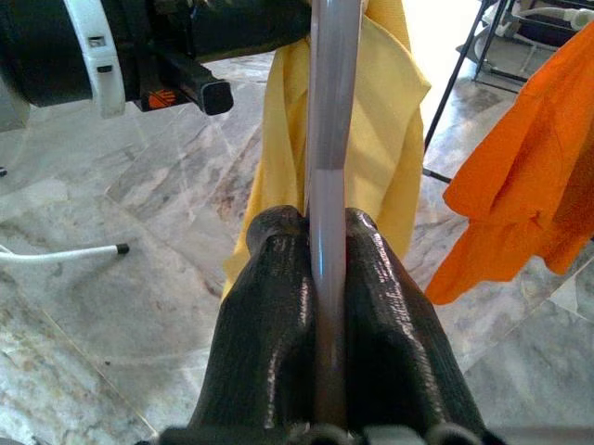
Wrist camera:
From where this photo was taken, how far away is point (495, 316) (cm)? 89.3 centimeters.
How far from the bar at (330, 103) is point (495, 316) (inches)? 38.6 inches.
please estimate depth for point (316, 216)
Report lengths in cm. 7.1 centimeters.
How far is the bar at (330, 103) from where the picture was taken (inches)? 2.8 inches.
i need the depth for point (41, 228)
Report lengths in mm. 1011 millimeters.
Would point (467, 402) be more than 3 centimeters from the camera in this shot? Yes.
